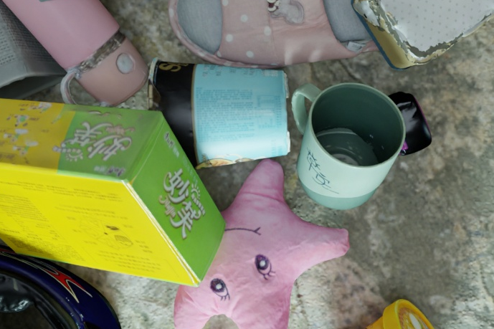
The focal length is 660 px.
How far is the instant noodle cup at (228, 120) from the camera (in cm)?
60.6
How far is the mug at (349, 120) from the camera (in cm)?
59.7
